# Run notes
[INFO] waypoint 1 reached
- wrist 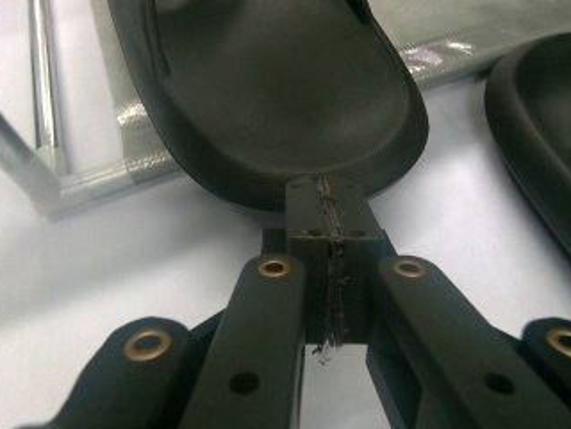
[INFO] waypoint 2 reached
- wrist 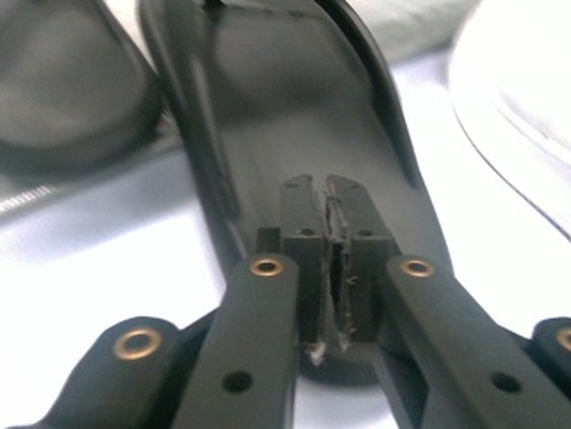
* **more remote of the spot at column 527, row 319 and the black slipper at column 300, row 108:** black slipper at column 300, row 108
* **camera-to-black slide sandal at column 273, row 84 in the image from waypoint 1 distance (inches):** 5.7
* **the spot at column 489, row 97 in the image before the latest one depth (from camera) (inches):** 6.1
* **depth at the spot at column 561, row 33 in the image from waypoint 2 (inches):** 7.0
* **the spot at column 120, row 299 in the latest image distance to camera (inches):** 6.2
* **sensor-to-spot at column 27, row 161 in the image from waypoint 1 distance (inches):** 5.1
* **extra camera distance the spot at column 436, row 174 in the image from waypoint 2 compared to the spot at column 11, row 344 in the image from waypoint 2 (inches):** 2.4
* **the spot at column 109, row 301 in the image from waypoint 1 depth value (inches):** 5.1
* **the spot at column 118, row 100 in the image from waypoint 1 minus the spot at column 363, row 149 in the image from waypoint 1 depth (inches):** 2.4
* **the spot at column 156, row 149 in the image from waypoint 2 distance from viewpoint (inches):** 7.9
